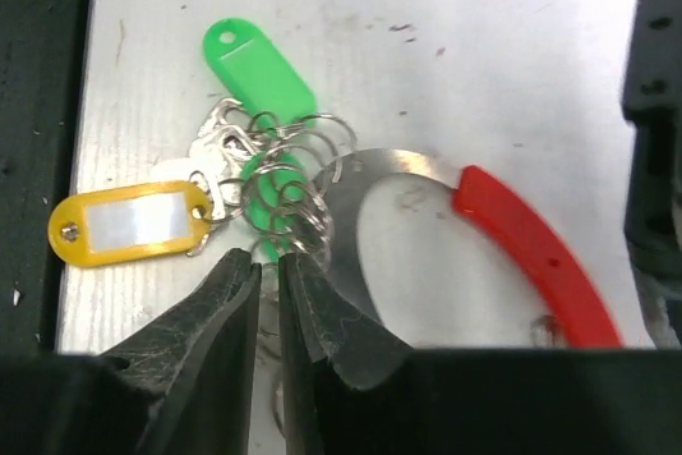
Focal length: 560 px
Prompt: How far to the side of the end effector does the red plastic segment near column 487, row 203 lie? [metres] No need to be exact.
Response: 0.07 metres right.

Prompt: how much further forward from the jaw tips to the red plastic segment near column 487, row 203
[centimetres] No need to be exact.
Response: 3 centimetres.

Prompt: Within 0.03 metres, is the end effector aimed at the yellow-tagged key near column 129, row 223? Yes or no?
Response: No.

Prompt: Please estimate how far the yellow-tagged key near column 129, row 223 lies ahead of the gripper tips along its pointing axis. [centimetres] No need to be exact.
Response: 2 centimetres.

